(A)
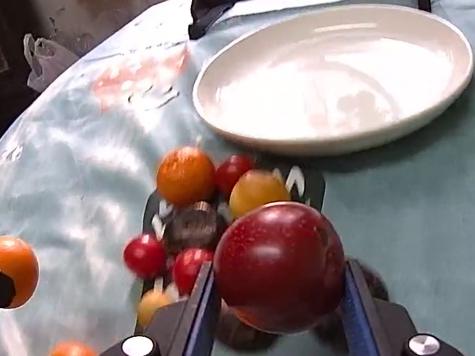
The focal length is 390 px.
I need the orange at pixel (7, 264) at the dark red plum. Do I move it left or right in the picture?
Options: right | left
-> right
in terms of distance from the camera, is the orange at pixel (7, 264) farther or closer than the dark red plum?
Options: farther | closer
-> farther
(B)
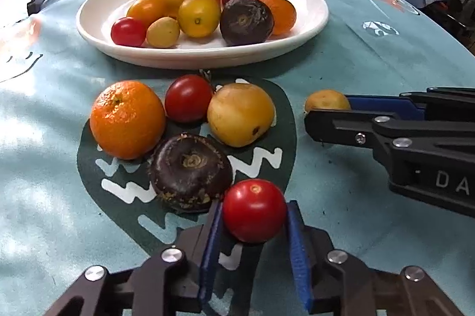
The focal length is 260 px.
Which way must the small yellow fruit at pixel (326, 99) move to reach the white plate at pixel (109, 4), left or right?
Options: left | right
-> left
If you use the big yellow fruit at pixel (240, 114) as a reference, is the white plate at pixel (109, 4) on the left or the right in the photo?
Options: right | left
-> left
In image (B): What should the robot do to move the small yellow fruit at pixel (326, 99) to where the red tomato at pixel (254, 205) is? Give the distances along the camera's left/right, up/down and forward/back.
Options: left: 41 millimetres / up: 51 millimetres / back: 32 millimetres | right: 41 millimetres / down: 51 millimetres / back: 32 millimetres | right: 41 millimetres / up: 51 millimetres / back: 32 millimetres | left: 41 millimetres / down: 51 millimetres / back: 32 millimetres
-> left: 41 millimetres / down: 51 millimetres / back: 32 millimetres
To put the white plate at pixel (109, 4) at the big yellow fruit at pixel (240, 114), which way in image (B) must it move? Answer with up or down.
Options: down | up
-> down
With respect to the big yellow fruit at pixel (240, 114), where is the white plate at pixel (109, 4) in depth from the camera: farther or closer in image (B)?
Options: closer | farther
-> farther
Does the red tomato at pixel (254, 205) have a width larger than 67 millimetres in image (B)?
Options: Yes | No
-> No
